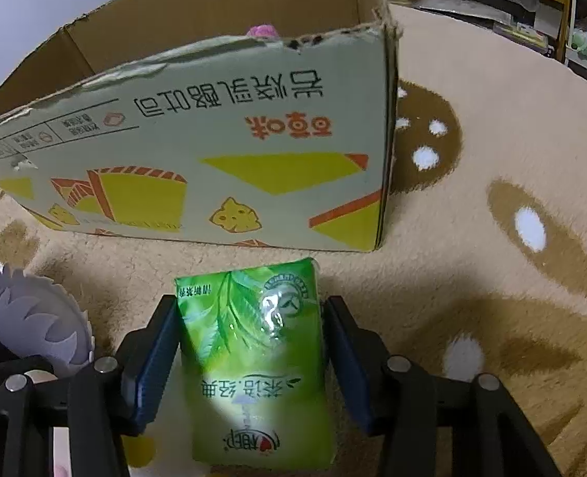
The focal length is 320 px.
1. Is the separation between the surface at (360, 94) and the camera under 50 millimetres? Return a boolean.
false
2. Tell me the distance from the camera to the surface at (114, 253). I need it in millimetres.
180 millimetres
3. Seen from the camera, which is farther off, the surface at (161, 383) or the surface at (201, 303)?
the surface at (201, 303)
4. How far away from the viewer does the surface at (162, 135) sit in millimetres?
96 millimetres
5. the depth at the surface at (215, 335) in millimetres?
105 millimetres
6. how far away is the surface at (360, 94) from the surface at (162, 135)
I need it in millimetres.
64 millimetres
